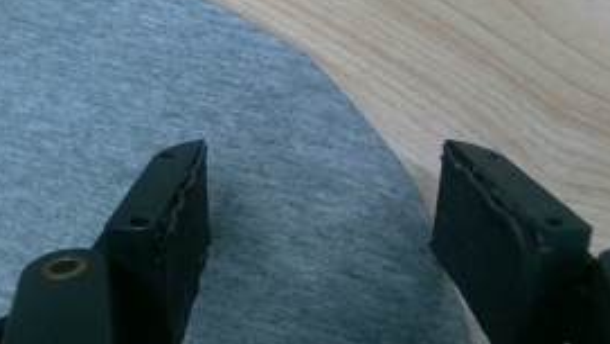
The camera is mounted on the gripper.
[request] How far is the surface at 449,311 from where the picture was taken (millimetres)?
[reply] 109 millimetres
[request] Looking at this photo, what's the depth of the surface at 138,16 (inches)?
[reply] 5 inches
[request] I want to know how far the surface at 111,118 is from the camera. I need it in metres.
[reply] 0.12 metres
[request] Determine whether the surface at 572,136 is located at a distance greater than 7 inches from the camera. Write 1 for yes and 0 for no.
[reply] 0
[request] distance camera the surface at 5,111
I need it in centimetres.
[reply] 12 centimetres
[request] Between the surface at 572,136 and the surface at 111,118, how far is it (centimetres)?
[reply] 11 centimetres
